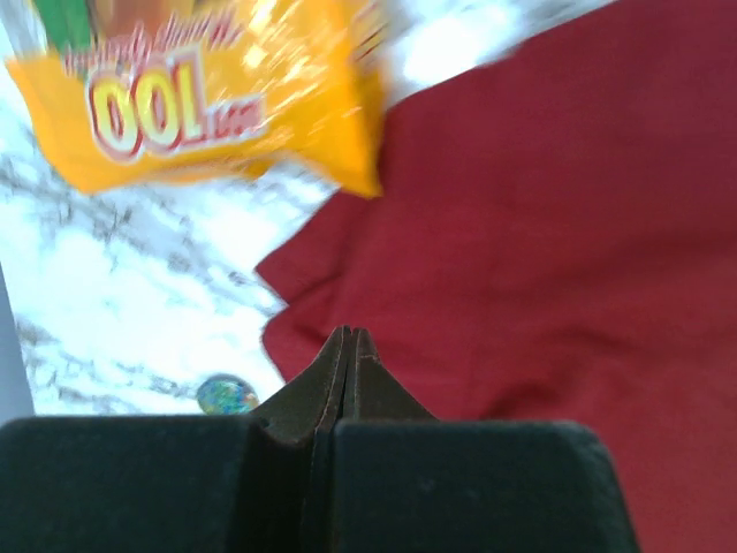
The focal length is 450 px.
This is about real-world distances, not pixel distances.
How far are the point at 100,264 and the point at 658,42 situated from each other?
1.029 feet

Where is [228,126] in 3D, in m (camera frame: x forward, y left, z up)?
(0.154, 0.049, 0.053)

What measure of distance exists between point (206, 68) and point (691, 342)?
23.6 centimetres

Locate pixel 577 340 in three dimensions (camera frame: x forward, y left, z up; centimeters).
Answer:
(22.3, -10.2, -2.9)

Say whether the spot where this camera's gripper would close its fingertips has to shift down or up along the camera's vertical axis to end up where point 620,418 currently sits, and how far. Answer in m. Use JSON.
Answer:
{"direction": "down", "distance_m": 0.054}

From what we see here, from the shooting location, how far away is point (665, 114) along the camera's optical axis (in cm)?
17.6

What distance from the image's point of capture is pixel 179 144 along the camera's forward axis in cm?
16.1

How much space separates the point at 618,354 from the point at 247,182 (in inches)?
8.16

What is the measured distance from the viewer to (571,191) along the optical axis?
196 mm

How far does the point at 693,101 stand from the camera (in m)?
0.172

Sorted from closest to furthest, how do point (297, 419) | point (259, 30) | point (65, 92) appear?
point (297, 419) < point (259, 30) < point (65, 92)

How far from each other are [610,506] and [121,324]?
0.330 m

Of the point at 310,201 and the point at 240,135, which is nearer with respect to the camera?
the point at 240,135

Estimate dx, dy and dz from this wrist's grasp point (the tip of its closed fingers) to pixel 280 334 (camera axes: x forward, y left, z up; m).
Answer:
(0.118, 0.048, -0.012)

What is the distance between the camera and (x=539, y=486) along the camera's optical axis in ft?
0.100

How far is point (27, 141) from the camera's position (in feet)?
0.851

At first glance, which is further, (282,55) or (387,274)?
(387,274)

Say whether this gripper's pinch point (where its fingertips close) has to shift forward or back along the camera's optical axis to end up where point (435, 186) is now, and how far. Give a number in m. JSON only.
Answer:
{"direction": "forward", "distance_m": 0.060}

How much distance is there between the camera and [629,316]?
21.2cm

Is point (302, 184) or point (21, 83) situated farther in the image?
point (302, 184)

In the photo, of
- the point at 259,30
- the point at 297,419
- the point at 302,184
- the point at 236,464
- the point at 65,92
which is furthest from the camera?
the point at 302,184

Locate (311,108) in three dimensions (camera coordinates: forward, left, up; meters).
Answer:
(0.149, 0.020, 0.057)

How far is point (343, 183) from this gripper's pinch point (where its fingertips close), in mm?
70

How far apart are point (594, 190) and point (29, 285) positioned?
14.05 inches

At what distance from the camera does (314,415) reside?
0.259 ft

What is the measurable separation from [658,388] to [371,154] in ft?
0.601

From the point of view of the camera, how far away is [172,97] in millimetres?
154
